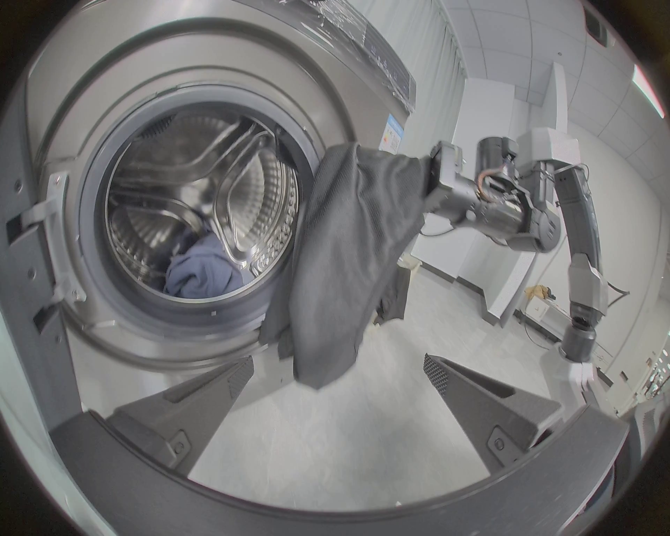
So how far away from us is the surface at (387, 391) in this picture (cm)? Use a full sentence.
The distance from the camera to the surface at (387, 391) is 53.4 centimetres.
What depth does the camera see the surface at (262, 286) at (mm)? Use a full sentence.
The z-distance from the camera to the surface at (262, 286) is 328 millimetres.
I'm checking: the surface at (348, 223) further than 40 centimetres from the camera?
No
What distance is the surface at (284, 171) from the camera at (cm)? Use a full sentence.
In camera coordinates, the surface at (284, 171) has a depth of 48.0 centimetres.
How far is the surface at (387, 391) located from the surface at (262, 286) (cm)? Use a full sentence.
The direct distance between the surface at (387, 391) and the surface at (262, 286) works out to 54.4 centimetres.
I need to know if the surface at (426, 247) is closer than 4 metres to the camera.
Yes
